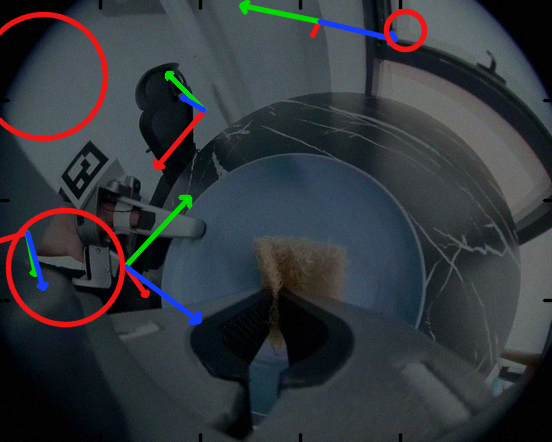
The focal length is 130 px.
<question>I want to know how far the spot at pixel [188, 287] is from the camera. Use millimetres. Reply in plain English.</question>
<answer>I'd say 132 mm.</answer>
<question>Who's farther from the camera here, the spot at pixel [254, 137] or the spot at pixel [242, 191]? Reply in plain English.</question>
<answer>The spot at pixel [254, 137] sits farther back.</answer>
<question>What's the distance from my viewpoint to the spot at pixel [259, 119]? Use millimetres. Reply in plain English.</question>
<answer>Approximately 313 mm.</answer>
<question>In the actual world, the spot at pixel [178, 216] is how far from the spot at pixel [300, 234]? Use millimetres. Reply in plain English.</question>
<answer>Best guess: 136 mm.</answer>
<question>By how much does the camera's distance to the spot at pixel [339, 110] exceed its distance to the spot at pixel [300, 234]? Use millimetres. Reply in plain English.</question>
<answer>I'd say 111 mm.</answer>
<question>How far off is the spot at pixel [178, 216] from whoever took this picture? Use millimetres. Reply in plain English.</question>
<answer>About 127 mm from the camera.</answer>
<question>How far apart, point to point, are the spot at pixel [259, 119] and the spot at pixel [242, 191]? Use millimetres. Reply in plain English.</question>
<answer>Around 295 mm, point to point.</answer>
